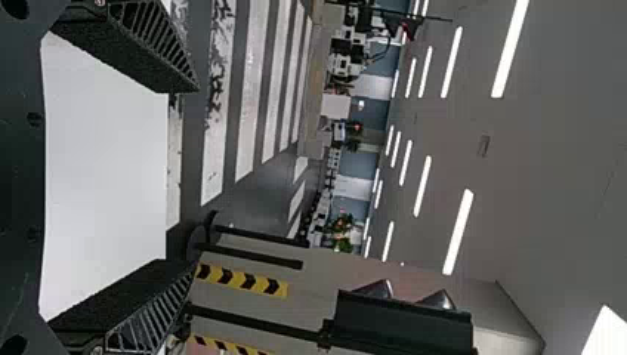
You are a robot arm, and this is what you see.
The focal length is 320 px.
[request] From the viewpoint of this shot, is point (349, 272) under 2 m away?
[reply] no
[request] Please compute the straight-line distance between point (55, 206) and point (456, 163).
[reply] Approximately 5.02 m.
[request] Looking at this photo, what's the depth of point (408, 327)?
[reply] 1.67 m or so.
